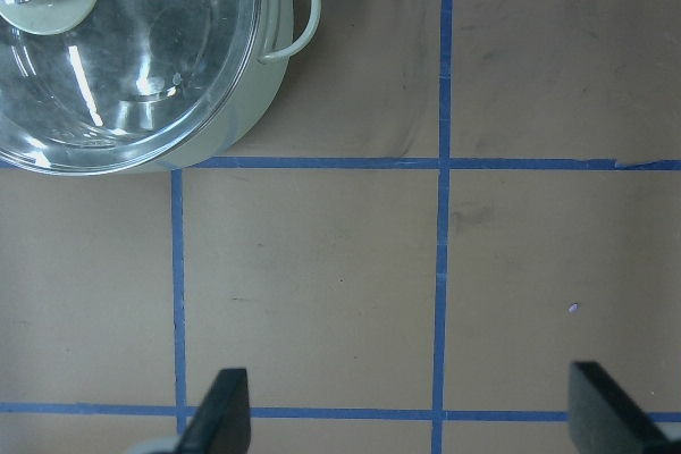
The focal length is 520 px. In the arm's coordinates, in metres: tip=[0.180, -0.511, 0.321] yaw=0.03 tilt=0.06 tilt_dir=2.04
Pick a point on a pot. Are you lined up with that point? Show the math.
Pot: at (148, 45)
Spot straight below the gripper: (389, 232)
Error right in the image ≈ -0.159 m
Error up in the image ≈ 0.144 m
Image right, in the arm's axes = (cos(yaw), sin(yaw)) = (cos(0.03), sin(0.03)) = (1.000, 0.030)
Image up, in the arm's axes = (-sin(yaw), cos(yaw)) = (-0.030, 1.000)
Move = error right × image right + error up × image up = -0.159 × (1.000, 0.030) + 0.144 × (-0.030, 1.000) = (-0.163, 0.139) m
Goal = tip + move = (0.180, -0.511) + (-0.163, 0.139) = (0.017, -0.372) m
Distance to move = √((-0.163)² + 0.139²) = 0.214 m
Lined up (within 0.02 m)? 0.214 ≥ 0.02, so no
